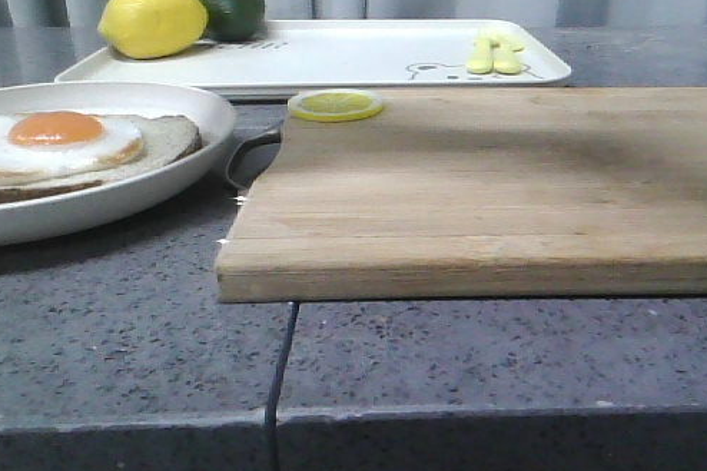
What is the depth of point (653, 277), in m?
0.26
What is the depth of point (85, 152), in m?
0.34
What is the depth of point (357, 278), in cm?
25.6
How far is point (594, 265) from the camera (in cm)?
25.5
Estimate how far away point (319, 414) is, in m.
0.20
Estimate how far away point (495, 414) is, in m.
0.21
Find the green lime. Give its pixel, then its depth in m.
(235, 2), 0.650 m
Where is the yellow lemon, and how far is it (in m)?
(150, 20), 0.586 m
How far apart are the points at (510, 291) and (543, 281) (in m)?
0.01
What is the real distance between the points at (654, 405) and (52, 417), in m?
0.17
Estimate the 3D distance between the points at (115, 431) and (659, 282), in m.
0.19
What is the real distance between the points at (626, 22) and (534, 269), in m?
0.69
